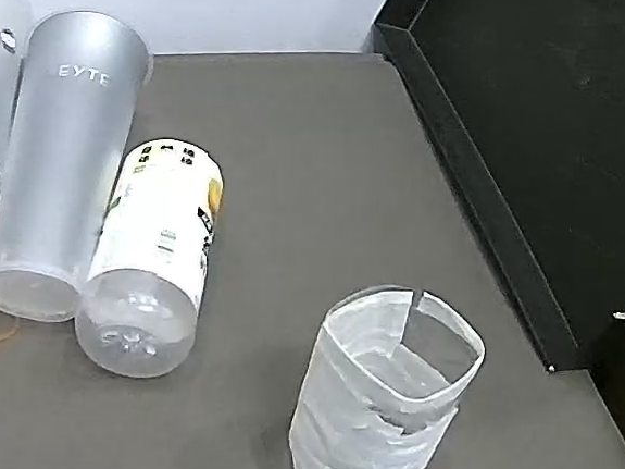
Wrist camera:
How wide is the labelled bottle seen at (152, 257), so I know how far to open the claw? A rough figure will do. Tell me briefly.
Maybe 6 centimetres.
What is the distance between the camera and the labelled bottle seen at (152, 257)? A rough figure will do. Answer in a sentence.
It's 39 centimetres away.
